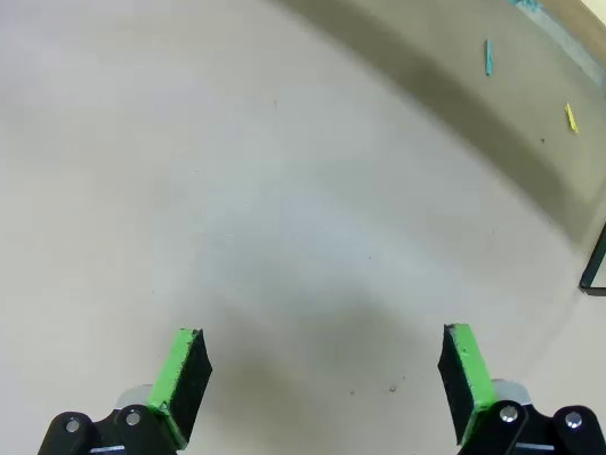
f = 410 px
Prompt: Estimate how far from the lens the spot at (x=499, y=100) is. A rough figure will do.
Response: That's 267 millimetres.

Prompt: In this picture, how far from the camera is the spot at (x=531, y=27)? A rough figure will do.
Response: Roughly 277 millimetres.

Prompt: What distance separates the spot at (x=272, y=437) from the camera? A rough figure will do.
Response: It's roughly 236 millimetres from the lens.

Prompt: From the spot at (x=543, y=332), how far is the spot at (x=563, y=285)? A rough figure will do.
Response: Approximately 38 millimetres.

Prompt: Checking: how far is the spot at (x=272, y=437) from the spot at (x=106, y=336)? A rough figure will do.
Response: My estimate is 121 millimetres.

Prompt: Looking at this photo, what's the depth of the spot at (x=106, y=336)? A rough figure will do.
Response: The camera is 231 millimetres from the spot at (x=106, y=336).

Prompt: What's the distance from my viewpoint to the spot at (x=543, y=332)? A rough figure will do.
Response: Its depth is about 259 millimetres.

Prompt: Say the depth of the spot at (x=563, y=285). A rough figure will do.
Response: Looks like 263 millimetres.

